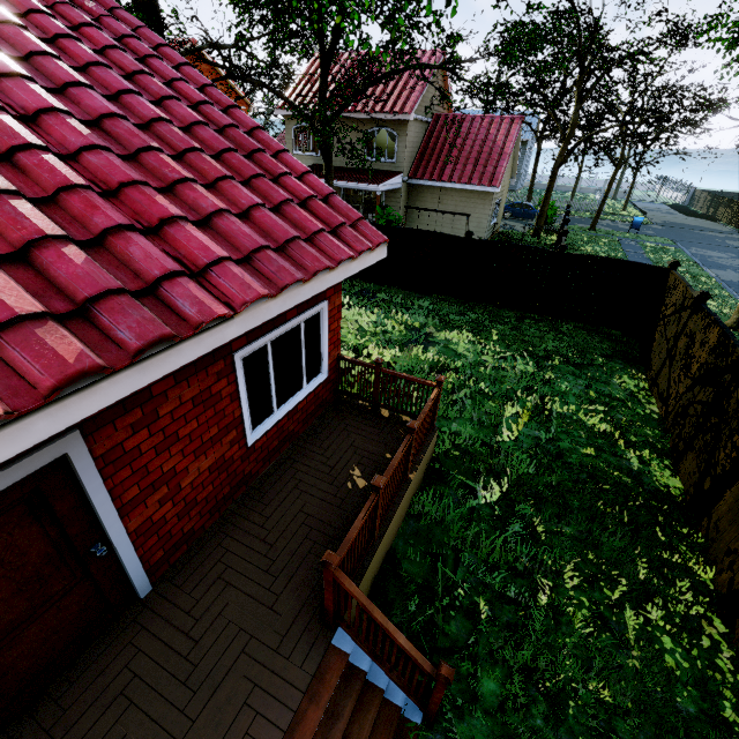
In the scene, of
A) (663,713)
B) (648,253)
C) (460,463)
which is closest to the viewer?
(663,713)

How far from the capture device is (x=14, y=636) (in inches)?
114

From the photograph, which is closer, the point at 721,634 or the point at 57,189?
the point at 57,189

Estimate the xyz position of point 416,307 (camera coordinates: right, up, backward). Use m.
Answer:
(1.68, 2.23, -13.31)

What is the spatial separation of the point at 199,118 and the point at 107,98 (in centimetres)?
94

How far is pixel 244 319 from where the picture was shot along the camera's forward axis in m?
3.28

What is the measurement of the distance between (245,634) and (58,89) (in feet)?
18.8

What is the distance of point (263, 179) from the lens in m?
4.59

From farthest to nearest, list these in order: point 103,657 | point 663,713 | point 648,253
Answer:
point 648,253
point 663,713
point 103,657

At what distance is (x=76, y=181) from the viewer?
2.92m

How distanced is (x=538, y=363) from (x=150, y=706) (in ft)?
33.1

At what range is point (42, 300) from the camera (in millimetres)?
2309

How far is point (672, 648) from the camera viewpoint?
449 cm

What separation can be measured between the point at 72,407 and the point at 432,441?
5116 millimetres

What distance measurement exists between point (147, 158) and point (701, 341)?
10.0m

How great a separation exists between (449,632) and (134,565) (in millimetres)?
3609

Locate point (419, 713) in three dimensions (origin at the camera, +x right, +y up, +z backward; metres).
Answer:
(0.51, -3.47, -3.73)

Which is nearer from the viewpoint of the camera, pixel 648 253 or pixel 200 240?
pixel 200 240

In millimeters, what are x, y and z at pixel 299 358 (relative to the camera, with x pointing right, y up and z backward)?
(-1049, 165, -5551)

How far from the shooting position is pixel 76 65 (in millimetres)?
4090

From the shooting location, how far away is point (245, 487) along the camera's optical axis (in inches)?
202

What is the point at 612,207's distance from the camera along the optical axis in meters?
44.2

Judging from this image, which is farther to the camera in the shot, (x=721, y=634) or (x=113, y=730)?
(x=721, y=634)
